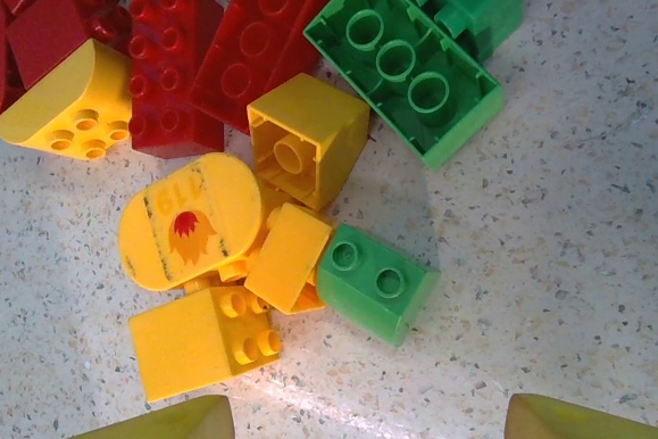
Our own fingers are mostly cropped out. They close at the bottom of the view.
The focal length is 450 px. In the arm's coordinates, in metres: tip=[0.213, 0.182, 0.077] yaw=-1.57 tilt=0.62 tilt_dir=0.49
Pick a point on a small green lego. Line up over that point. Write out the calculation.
Small green lego: pixel (377, 286)
Going straight down, the gripper lands at: (429, 363)
Offset right in the picture ≈ -0.008 m
Offset up in the picture ≈ 0.028 m
Picture right, in the arm's axes = (cos(yaw), sin(yaw)) = (cos(-1.57), sin(-1.57)) = (0.001, -1.000)
Picture up, in the arm's axes = (-sin(yaw), cos(yaw)) = (1.000, 0.001)
Move = offset right × picture right + offset up × picture up = -0.008 × (0.001, -1.000) + 0.028 × (1.000, 0.001) = (0.028, 0.008) m
New position = tip + move = (0.213, 0.182) + (0.028, 0.008) = (0.241, 0.190) m
Distance to move = √(0.028² + 0.008²) = 0.029 m
Already lined up (within 0.02 m)? 0.029 ≥ 0.02, so no
